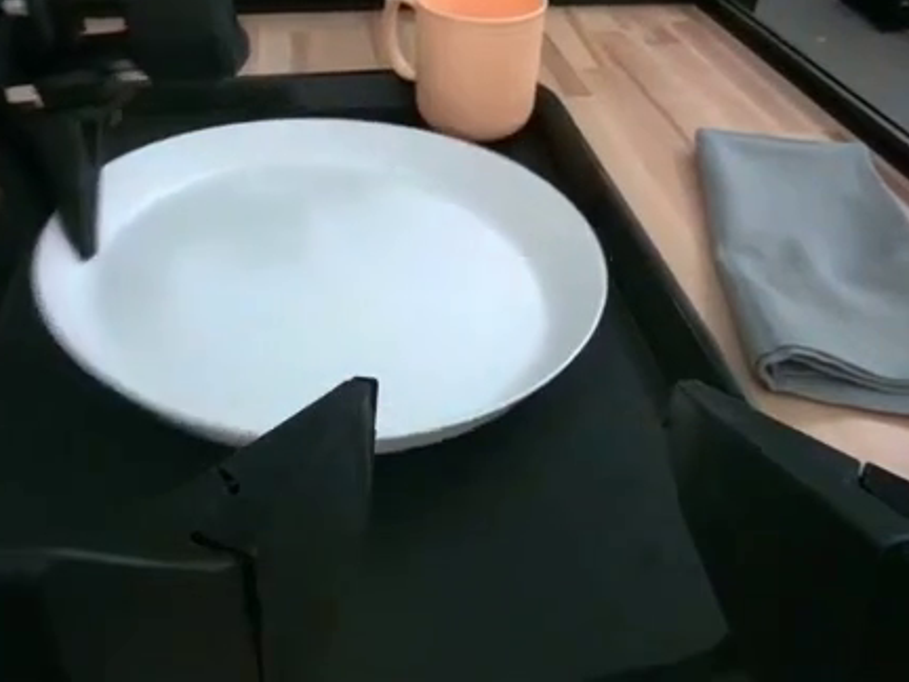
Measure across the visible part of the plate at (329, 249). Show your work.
True size ≈ 25.0 cm
Opposite edges: (32, 268), (604, 299)
Size in pixels = √((604 - 32)² + (299 - 268)²) = 573 px
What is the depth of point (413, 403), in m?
0.298
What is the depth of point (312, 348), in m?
0.323
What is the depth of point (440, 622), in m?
0.236
